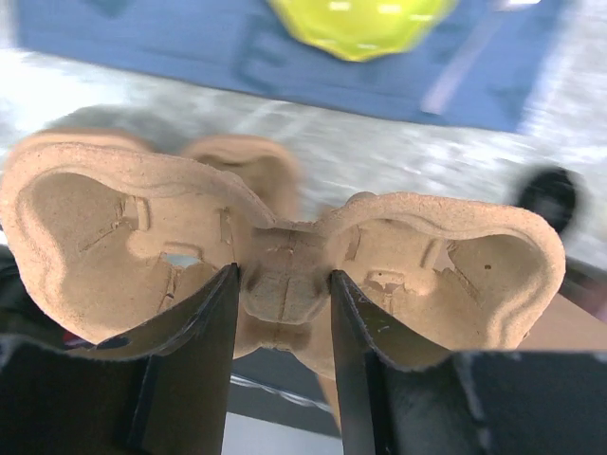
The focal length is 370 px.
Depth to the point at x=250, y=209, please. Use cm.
12.8
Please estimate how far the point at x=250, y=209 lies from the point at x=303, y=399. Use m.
0.464
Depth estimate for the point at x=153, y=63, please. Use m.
0.294
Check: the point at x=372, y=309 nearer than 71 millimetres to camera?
No
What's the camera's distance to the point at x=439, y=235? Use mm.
130
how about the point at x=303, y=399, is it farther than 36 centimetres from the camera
Yes
